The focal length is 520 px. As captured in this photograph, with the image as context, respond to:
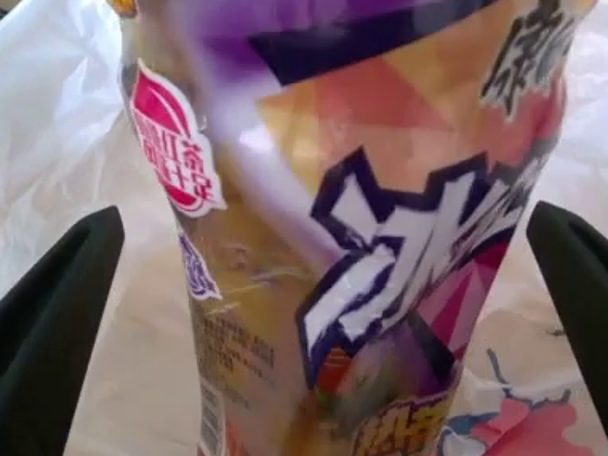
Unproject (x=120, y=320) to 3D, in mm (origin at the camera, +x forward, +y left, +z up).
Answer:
(167, 60, -30)

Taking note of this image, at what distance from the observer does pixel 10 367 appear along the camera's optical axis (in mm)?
73

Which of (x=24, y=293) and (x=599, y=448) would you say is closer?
(x=24, y=293)

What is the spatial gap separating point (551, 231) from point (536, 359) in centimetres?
8.2

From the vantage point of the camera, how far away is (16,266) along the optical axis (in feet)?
0.424

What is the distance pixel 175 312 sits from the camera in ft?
0.581

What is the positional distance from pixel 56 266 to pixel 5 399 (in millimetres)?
32

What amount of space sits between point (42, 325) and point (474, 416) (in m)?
0.133

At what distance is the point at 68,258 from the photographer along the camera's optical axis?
98mm

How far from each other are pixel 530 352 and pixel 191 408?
11.5 centimetres

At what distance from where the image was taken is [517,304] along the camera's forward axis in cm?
18.8

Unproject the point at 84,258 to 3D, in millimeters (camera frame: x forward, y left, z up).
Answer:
(97, 42, -6)

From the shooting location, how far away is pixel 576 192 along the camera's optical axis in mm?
139

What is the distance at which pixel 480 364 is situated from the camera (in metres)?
0.177

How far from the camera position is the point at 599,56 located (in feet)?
0.388

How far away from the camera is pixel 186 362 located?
0.560 ft

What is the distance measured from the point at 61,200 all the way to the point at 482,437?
141mm

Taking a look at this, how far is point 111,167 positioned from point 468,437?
0.133 m

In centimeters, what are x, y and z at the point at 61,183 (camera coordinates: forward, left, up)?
(13.7, 6.5, 1.2)
